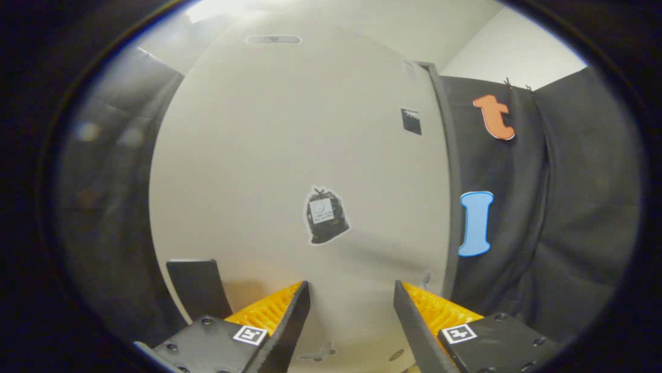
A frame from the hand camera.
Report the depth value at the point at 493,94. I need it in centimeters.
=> 59.6 cm
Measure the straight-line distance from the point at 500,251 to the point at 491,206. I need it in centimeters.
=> 23.5 cm
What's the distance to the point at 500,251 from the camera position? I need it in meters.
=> 0.550 m
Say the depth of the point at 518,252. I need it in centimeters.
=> 51.6 cm
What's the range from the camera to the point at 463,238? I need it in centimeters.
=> 62.6 cm
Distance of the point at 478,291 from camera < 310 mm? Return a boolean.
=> False
